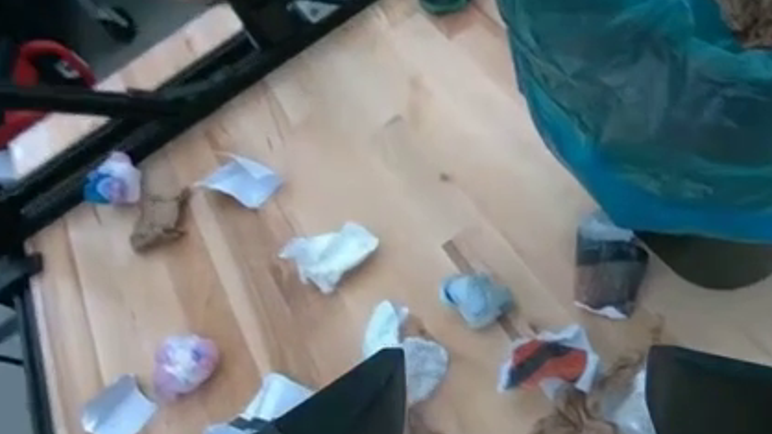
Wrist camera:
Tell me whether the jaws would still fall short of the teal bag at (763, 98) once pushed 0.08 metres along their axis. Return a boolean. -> true
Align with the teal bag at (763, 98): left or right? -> right
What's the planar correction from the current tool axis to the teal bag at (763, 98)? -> 0.088 metres right, 0.039 metres up
